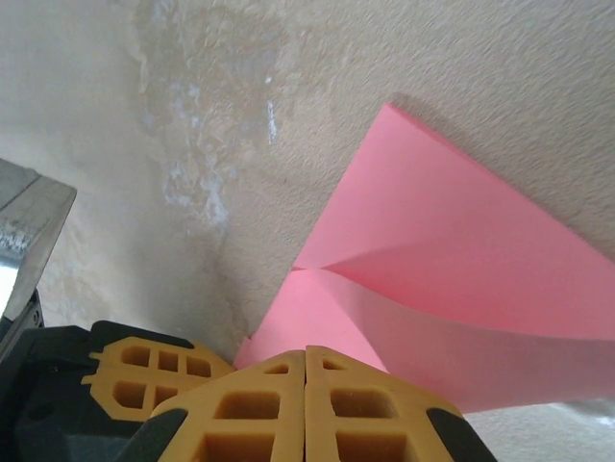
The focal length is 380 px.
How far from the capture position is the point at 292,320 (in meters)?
0.13

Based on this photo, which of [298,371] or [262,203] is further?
[262,203]

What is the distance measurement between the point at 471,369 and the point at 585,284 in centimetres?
3.3

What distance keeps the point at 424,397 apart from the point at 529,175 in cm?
4.9

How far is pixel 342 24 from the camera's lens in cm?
9.4

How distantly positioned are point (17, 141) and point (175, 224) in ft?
0.60

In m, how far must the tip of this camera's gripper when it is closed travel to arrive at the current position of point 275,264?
0.04

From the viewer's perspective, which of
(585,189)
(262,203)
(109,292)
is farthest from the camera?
(109,292)

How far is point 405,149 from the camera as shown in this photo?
9.1 centimetres

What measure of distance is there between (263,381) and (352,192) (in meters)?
0.05

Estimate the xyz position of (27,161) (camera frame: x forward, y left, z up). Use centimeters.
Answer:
(25.7, 19.0, 4.6)

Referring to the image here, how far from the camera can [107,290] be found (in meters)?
0.23

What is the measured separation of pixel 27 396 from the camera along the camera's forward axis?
0.376 ft

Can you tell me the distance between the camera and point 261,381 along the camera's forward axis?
73 millimetres

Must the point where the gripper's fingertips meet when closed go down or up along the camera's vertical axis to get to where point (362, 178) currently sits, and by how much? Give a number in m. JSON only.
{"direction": "up", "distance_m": 0.047}

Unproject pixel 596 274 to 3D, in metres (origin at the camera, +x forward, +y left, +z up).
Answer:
(0.073, -0.057, -0.009)

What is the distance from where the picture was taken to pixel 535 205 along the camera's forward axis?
0.254ft

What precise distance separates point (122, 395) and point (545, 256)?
0.13m

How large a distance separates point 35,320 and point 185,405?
0.13 m

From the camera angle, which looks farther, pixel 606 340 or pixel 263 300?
pixel 263 300

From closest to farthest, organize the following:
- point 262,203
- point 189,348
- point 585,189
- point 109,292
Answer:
point 585,189 → point 262,203 → point 189,348 → point 109,292

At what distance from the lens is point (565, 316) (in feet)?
0.25

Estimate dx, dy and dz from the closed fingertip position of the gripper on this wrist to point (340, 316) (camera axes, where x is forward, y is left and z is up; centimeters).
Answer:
(2.2, -1.0, 0.7)

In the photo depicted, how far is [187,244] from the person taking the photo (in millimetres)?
161

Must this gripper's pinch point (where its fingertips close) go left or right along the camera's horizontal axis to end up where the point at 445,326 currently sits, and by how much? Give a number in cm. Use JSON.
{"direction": "right", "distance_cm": 3.4}

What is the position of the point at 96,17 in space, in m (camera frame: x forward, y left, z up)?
(0.161, 0.089, 0.090)
